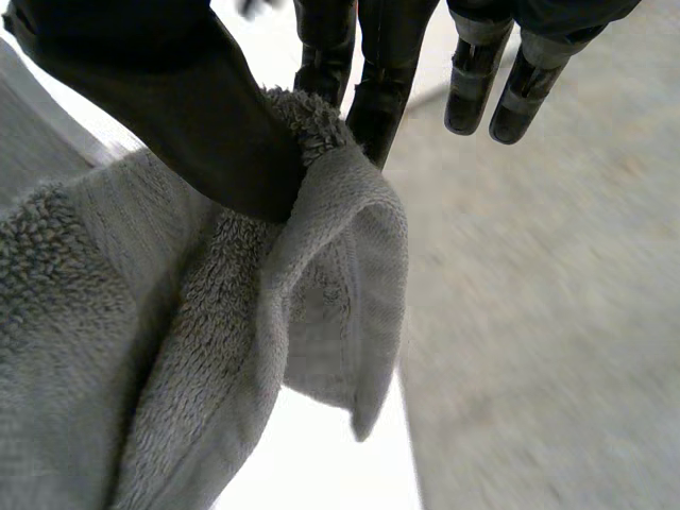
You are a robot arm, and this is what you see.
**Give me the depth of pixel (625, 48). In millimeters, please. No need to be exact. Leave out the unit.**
688

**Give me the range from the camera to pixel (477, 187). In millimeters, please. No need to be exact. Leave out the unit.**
719

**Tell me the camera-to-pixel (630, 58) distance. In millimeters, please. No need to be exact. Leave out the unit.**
676

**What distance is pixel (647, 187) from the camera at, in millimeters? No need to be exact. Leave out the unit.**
581

